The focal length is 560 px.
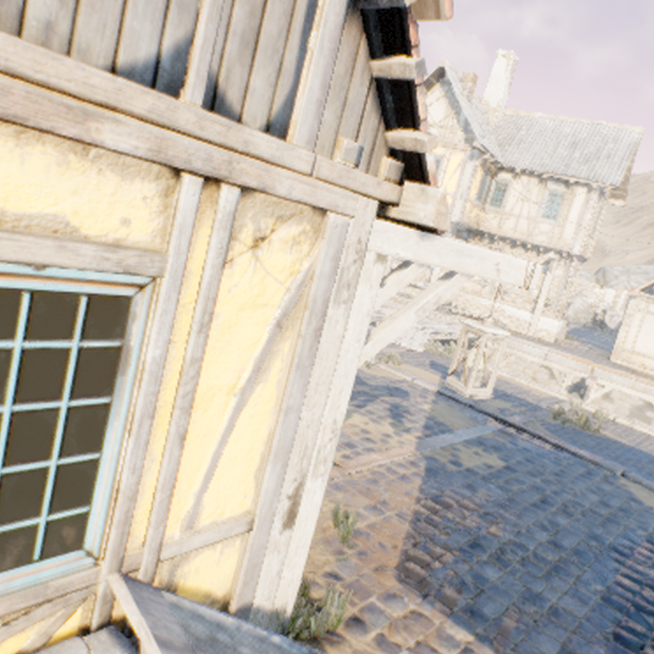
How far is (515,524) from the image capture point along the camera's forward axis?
6.38 m

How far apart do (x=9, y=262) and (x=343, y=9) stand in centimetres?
185

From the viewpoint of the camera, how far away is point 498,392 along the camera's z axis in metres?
12.5

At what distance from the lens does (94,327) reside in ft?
7.49

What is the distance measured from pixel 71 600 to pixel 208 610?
0.72 m

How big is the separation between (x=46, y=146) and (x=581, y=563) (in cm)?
619

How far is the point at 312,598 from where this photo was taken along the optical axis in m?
4.39

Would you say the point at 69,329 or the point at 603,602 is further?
the point at 603,602

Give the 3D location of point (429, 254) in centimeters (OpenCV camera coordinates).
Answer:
(66, -47, 353)

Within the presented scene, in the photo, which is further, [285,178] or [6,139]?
[285,178]

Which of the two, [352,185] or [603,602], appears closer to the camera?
[352,185]

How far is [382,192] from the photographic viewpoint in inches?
127

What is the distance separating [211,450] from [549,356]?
20.4 m

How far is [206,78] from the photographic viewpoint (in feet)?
7.43

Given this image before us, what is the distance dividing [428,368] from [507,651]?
9.14 m

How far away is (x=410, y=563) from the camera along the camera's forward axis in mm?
5149

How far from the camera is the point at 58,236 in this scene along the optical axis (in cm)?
208

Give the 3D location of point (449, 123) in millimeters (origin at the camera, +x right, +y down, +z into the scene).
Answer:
(5164, -8510, 23054)

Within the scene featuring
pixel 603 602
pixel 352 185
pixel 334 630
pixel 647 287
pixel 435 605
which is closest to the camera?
pixel 352 185

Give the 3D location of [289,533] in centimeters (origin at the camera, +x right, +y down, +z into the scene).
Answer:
(-23, 133, 368)

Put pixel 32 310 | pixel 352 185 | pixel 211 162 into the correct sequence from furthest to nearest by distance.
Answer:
pixel 352 185 → pixel 211 162 → pixel 32 310

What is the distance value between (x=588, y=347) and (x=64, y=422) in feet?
90.7

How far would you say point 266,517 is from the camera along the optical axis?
11.1 feet
